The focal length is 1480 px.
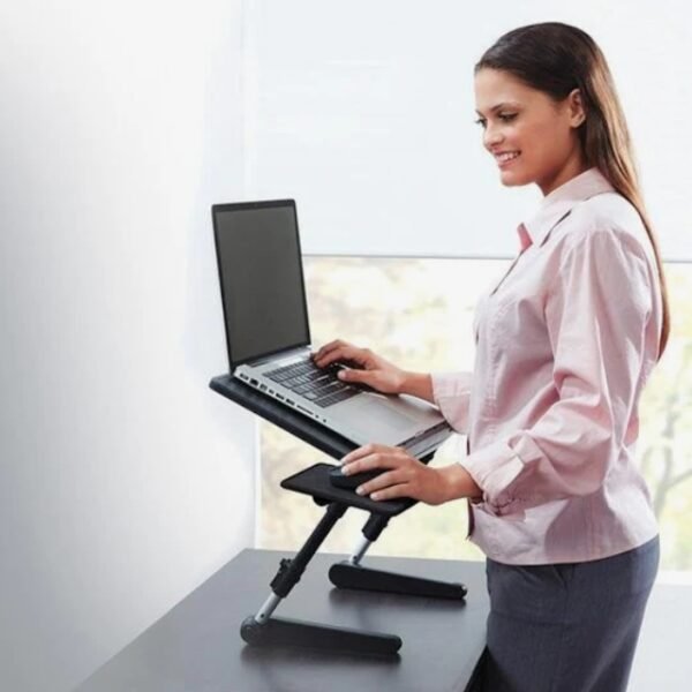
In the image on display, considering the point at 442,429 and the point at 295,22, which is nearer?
the point at 442,429

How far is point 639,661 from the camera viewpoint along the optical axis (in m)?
3.69

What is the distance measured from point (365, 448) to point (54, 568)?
3.17ft

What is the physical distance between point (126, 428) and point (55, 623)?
464mm

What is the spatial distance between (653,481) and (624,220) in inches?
89.6

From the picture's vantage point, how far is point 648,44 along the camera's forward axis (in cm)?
344

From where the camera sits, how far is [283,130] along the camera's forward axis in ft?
11.9

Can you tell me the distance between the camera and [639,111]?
11.3 ft

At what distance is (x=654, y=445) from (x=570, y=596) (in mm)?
2133

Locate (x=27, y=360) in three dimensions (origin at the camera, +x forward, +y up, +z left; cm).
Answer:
(255, -2, 55)

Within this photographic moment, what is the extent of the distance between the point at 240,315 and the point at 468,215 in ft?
4.72

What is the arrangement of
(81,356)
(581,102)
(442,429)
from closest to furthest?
(581,102)
(442,429)
(81,356)

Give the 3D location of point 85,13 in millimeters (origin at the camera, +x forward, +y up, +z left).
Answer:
(2771, 622, 486)

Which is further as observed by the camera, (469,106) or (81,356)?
(469,106)

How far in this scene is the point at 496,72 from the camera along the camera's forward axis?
78.0 inches

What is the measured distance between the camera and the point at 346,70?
3572 mm

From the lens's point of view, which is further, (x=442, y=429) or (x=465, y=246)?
(x=465, y=246)

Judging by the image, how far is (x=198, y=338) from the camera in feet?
11.3

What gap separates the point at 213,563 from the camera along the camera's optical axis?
3.55 meters

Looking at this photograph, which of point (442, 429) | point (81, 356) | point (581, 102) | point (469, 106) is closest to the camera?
point (581, 102)

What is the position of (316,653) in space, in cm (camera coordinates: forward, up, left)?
(227, -47, 4)

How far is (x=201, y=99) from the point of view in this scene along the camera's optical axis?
341 centimetres

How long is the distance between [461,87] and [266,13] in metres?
0.51
